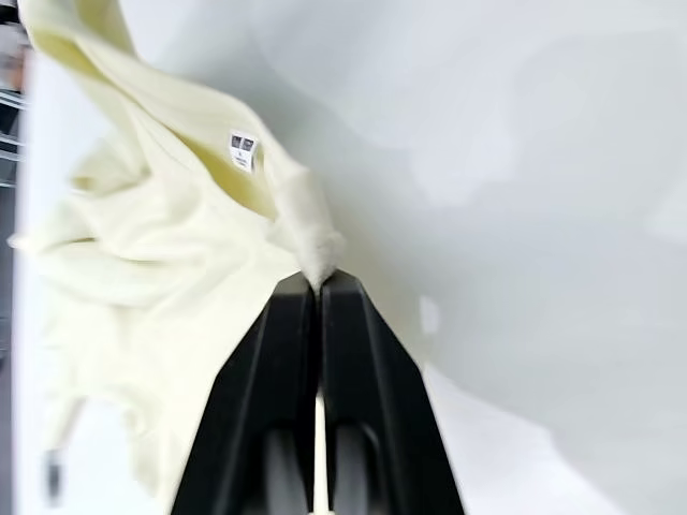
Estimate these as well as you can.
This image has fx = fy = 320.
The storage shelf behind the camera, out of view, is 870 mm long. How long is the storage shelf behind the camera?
The storage shelf is 870 mm long.
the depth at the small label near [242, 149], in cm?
12.8 centimeters.
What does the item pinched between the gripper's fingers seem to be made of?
It seems to be made of soft fabric.
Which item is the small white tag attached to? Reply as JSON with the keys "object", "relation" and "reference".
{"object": "small white tag", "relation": "on", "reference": "pale yellow garment"}
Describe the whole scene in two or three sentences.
A black two-fingered gripper is pinching the edge of a pale yellow garment and holding part of it up. The rest of the garment lies crumpled on a white surface, with soft grey shadows to the right. Some blurry background items are visible along the left edge.
